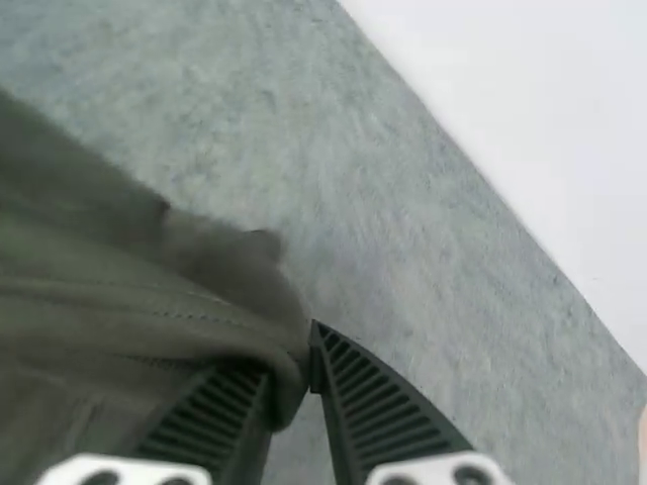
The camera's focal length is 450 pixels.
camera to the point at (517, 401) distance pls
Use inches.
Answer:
14.3
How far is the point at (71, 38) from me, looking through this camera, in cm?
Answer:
20.6
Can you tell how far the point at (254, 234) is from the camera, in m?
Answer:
0.245
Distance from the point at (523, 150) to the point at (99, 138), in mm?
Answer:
285
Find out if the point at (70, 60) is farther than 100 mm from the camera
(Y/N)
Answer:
Y.
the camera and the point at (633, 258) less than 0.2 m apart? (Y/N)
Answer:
N.
